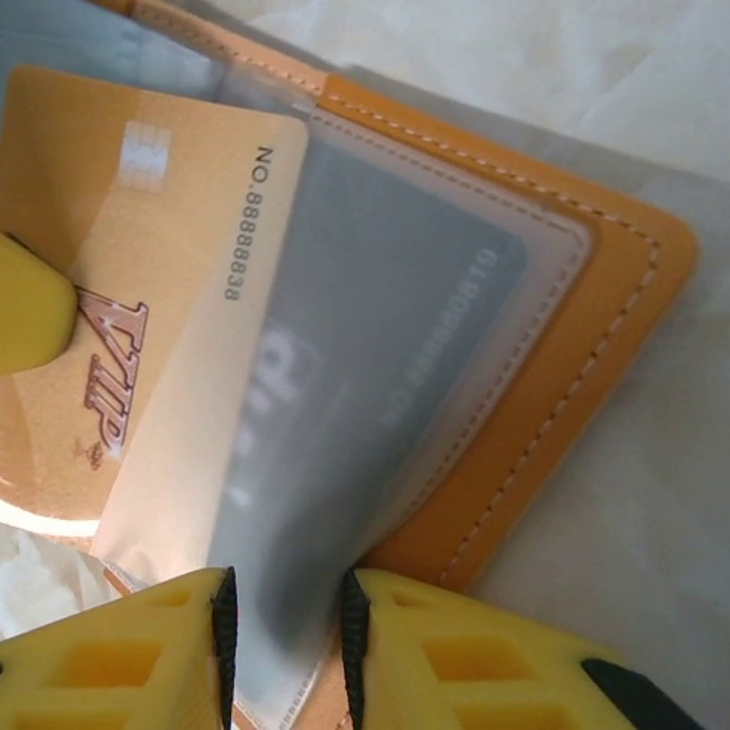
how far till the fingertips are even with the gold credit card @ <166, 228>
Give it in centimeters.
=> 3.2cm.
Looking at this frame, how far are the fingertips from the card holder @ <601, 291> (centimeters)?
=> 6.2cm.
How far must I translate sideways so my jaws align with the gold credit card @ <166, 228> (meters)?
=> Left: 0.021m.
